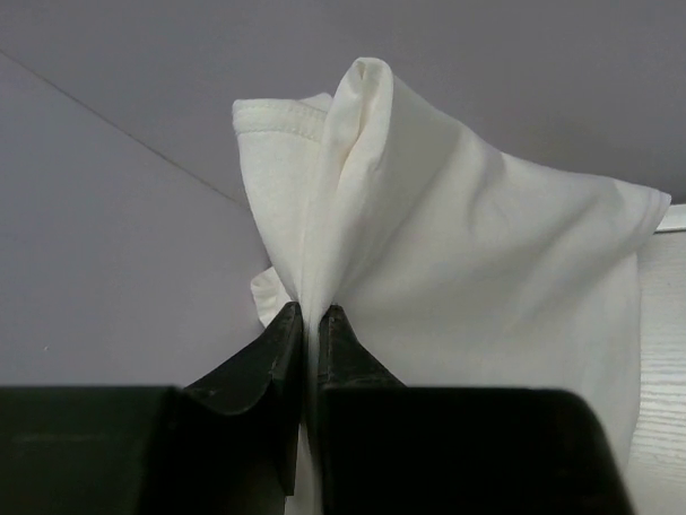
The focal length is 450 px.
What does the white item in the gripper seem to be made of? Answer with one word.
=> Fabric
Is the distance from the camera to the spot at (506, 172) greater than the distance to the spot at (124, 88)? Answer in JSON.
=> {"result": false}
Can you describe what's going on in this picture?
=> A dark two-jawed gripper is pinching a piece of white cloth, which bunches up at the grip and spreads out to the right. Behind it is a plain grey surface with a thin dark line across the upper left, and a pale, lightly streaked surface shows at the right edge.
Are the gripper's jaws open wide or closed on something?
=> The jaws are closed, pinching what is between them.
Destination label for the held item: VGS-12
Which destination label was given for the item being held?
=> VGS-12
